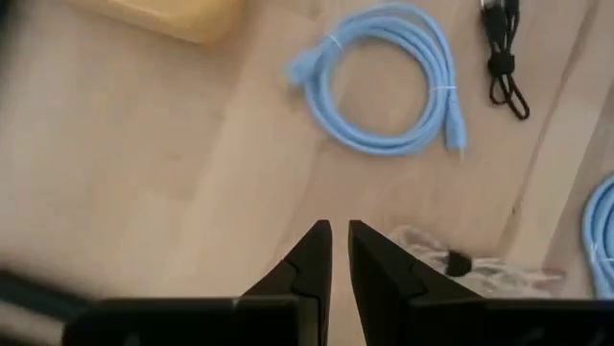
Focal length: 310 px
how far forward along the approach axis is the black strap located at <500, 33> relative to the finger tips 21 centimetres in the pointing direction.
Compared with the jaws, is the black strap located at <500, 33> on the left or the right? I'd say right.
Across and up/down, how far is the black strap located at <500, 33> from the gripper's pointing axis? It's 16 centimetres to the right and 8 centimetres up.
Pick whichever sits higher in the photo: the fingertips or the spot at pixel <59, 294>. In the photo, the fingertips appear higher than the spot at pixel <59, 294>.
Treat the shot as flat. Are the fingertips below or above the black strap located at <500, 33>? The fingertips appear below the black strap located at <500, 33> in the shot.
